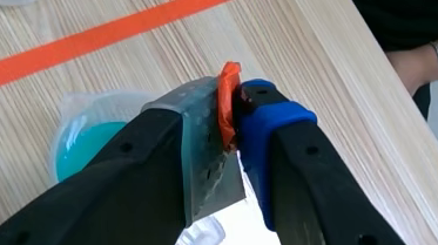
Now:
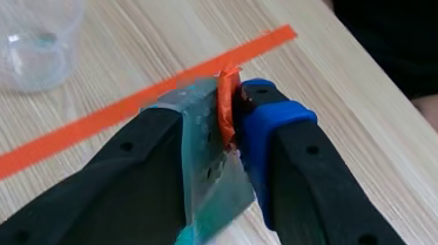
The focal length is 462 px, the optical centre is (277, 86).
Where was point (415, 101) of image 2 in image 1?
[389, 56]
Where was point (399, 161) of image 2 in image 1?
[371, 117]
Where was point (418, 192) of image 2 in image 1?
[384, 148]
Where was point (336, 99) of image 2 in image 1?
[318, 48]
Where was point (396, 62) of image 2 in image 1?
[375, 14]
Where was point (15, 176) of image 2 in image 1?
out of view
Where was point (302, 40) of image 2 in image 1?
out of view
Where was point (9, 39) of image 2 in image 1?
out of view
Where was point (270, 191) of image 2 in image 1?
on the gripper
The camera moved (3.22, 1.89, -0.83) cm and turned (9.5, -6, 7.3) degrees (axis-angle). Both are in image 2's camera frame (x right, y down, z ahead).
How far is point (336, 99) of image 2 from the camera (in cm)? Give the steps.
Match in image 1: (318, 48)
Lens distortion: small
Without the rotation = (318, 48) rotated by (-9.5, 6, -7.3) degrees = (367, 117)
Parallax in x = 367 − 336 = 31 px
Pixels from centre = 367 − 277 = 90 px
Depth = (focal length × move right − pixels from centre × move ahead) ÷ parallax = (462 × 3.22 − 90 × (-0.83)) ÷ 31 = (1487.64 − (-74.7)) ÷ 31 = 1562.34 ÷ 31 = 50.4 cm
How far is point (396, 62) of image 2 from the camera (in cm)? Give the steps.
Match in image 1: (375, 14)
Lens distortion: small
Without the rotation = (375, 14) rotated by (-9.5, 6, -7.3) degrees = (420, 75)
Parallax in x = 420 − 396 = 24 px
Pixels from centre = 420 − 277 = 143 px
Depth = (focal length × move right − pixels from centre × move ahead) ÷ parallax = (462 × 3.22 − 143 × (-0.83)) ÷ 24 = (1487.64 − (-118.69)) ÷ 24 = 1606.33 ÷ 24 = 66.9 cm
